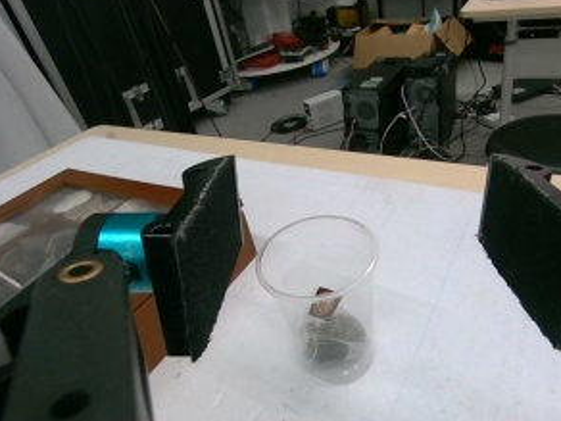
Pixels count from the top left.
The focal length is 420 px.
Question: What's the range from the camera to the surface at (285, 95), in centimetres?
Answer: 277.6 cm

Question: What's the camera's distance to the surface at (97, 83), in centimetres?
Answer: 196.3 cm

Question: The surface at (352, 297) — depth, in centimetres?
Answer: 21.7 cm

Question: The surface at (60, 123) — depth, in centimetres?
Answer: 186.0 cm

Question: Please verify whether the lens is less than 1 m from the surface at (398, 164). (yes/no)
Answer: Yes

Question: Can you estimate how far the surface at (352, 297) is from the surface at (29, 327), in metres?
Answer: 0.173 m

